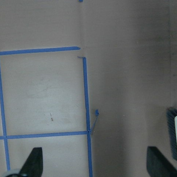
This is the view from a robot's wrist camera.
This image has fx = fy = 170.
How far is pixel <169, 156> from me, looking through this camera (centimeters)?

Looks like 50.1 cm.

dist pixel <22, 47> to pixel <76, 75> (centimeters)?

Just about 16.7 cm.

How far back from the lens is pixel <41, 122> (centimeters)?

Somewhere near 48.4 cm.

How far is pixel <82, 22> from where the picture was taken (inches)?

That's 18.4 in.

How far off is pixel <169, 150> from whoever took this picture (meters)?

Its depth is about 0.499 m.

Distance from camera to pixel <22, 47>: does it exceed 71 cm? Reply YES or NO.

NO.

